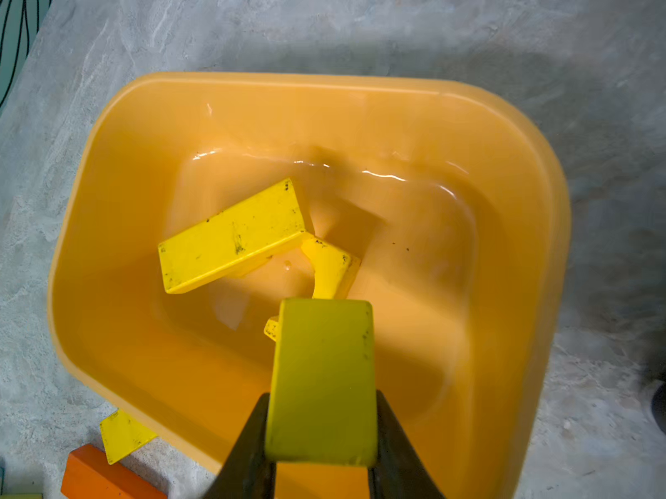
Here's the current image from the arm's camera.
Which is the closer of the two, the spot at (x=500, y=84) or the spot at (x=467, y=398)?
(a) the spot at (x=467, y=398) (b) the spot at (x=500, y=84)
a
How far is the spot at (x=378, y=219) from the spot at (x=500, y=84)?
(a) 4 in (b) 8 in (c) 17 in
a
Looking at this photo, is the spot at (x=625, y=54) farther from the camera than the spot at (x=203, y=470)?
(a) Yes (b) No
b
The spot at (x=18, y=309) closer than the spot at (x=378, y=219)?
(a) No (b) Yes
a
Distance of the spot at (x=413, y=51) from the lens?
(a) 7 in (b) 13 in (c) 4 in
a
